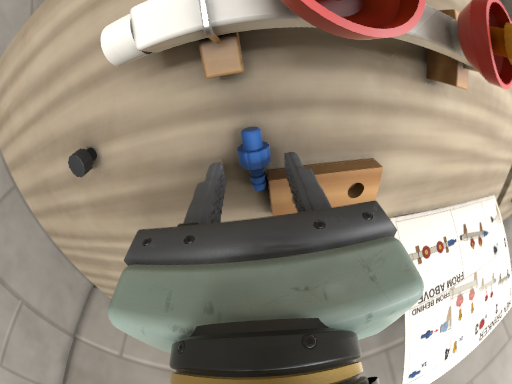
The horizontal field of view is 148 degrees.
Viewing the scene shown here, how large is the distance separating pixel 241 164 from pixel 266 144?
0.03 metres

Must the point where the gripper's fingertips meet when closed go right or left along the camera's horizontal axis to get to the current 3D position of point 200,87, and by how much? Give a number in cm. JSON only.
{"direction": "left", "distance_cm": 4.6}

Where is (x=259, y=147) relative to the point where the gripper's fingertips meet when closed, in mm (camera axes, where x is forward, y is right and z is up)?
(-1, 4, 17)

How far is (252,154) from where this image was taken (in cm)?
15.8

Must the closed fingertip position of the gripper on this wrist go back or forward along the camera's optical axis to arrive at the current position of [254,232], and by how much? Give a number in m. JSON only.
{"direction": "back", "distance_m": 0.090}

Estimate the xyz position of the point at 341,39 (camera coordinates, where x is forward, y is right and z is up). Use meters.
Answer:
(0.124, 0.074, 0.131)

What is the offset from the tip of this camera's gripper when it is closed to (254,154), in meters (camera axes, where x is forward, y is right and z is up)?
(-0.005, 0.000, 0.010)

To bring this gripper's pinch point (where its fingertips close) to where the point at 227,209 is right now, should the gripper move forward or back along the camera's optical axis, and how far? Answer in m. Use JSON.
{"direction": "forward", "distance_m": 0.062}

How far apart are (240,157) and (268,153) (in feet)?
0.08

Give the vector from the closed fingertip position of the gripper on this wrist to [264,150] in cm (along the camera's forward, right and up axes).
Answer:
(-0.2, 0.8, 1.4)

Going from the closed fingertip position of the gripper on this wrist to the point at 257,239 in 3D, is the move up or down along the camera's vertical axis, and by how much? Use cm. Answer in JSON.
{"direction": "down", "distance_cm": 3.7}

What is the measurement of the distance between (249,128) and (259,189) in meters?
0.06

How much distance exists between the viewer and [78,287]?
0.38 metres

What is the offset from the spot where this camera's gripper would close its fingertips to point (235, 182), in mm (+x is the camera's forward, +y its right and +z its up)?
(42, -20, -10)

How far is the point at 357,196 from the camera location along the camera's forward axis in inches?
7.65

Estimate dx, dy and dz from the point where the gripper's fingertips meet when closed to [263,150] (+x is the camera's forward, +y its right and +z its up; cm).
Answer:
(-0.3, 0.8, 1.4)

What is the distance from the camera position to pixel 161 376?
0.26 meters

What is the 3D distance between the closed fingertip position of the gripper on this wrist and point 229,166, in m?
0.04

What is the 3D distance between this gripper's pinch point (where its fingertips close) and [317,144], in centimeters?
6.9

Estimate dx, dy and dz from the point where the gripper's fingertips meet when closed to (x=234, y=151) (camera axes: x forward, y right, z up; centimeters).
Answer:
(2.2, -1.9, 1.8)
